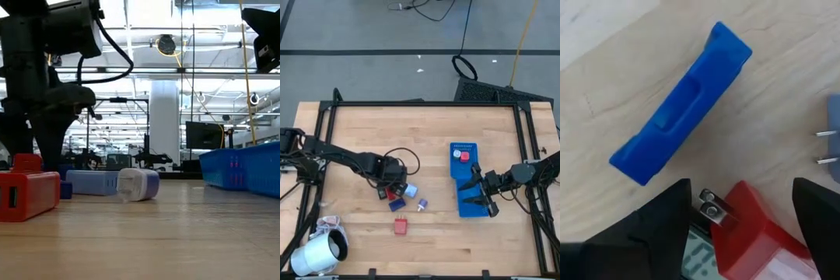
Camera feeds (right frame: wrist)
**Which horizontal and vertical shift centers the end effector on the dark blue block at x=681, y=102 in centimetres? Round it.**
Left: 2 centimeters / up: 4 centimeters.

